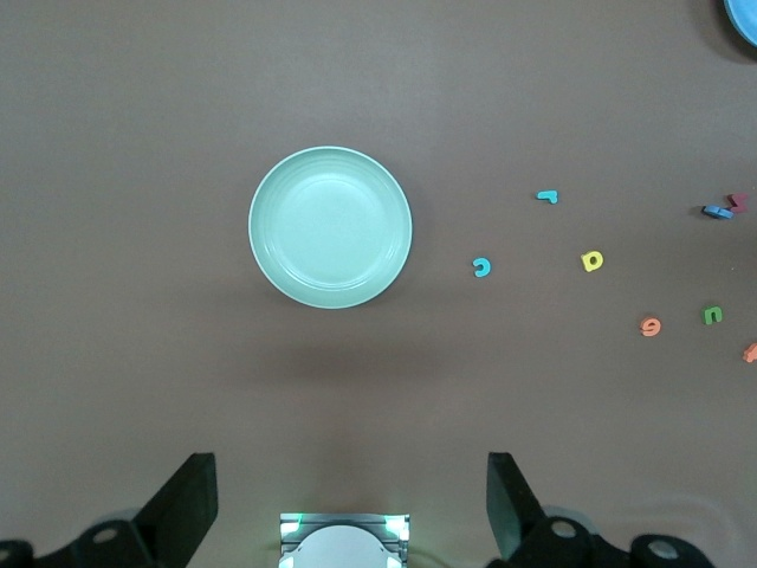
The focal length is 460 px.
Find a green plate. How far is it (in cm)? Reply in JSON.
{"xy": [329, 212], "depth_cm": 57.1}
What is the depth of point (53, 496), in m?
0.660
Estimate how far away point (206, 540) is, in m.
0.690
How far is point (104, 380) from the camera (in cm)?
61.9
